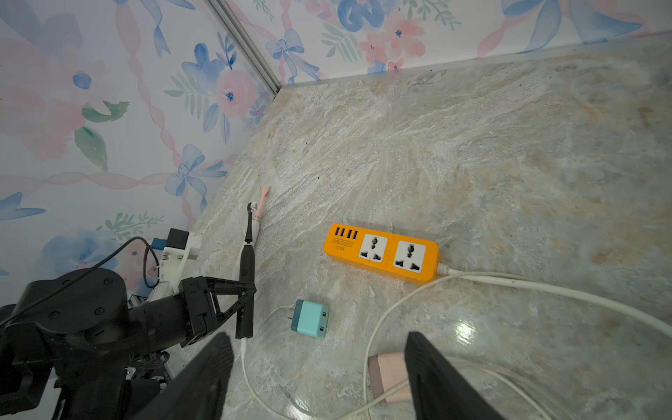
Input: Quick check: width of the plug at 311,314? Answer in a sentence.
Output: To fit around the plug at 311,314, the fingers should spread 49 mm.
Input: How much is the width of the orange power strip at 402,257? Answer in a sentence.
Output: Side to side, the width of the orange power strip at 402,257 is about 52 mm.
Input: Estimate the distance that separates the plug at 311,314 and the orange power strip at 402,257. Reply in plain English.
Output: Straight-line distance, the plug at 311,314 to the orange power strip at 402,257: 145 mm.
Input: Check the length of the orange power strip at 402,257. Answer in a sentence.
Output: Physically, the orange power strip at 402,257 is about 157 mm in length.
